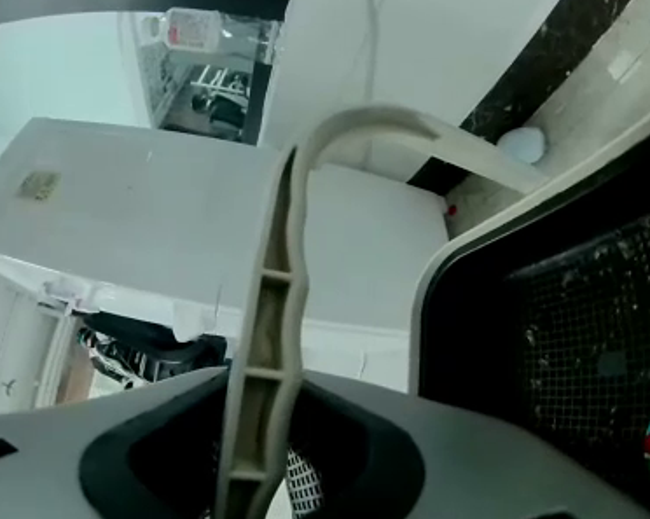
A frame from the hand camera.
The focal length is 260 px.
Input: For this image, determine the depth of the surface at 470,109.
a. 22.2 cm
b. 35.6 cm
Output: b. 35.6 cm
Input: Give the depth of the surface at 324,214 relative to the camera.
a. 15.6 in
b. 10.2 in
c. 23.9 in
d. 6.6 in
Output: a. 15.6 in
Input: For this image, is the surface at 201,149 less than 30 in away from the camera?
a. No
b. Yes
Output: b. Yes
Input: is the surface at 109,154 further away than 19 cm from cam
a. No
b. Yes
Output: b. Yes
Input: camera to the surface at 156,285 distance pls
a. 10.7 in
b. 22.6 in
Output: a. 10.7 in
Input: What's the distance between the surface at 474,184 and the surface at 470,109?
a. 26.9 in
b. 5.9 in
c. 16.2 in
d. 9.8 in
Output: b. 5.9 in
